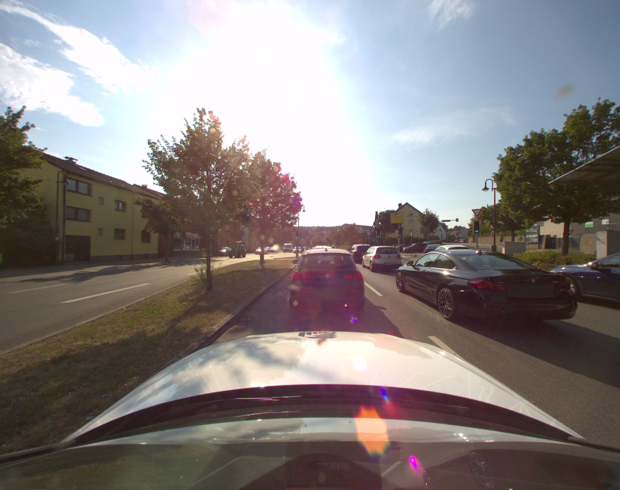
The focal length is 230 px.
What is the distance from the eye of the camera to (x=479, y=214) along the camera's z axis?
26.7 meters

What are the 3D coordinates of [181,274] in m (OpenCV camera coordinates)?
(-7.23, 1.68, 12.65)

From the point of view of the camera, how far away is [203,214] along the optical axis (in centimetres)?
628

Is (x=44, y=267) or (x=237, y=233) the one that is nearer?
(x=44, y=267)

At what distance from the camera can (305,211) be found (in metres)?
30.8

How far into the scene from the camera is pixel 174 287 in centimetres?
808

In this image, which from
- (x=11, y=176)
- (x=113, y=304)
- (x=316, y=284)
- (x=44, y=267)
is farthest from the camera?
(x=44, y=267)

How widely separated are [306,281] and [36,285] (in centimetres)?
1227

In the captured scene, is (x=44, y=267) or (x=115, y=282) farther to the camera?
(x=44, y=267)

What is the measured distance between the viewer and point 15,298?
7.21 meters

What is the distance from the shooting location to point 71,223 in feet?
59.7

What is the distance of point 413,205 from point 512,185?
188ft

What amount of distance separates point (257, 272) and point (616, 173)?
650 inches

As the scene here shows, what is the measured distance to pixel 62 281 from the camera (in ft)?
35.0

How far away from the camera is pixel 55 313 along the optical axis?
5.38m

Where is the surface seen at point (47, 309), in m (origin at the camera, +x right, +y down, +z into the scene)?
(-6.65, 1.62, 5.76)

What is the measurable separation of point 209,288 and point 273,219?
9279 mm

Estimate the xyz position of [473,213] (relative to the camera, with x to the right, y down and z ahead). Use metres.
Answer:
(16.61, -3.13, 24.14)

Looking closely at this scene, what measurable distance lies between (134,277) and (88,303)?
6351 millimetres

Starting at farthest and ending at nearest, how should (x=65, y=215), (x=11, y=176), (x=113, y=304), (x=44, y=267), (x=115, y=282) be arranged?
(x=65, y=215)
(x=44, y=267)
(x=11, y=176)
(x=115, y=282)
(x=113, y=304)

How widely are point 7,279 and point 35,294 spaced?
680 centimetres

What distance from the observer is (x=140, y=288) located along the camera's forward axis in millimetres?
8568

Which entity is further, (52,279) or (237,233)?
(237,233)
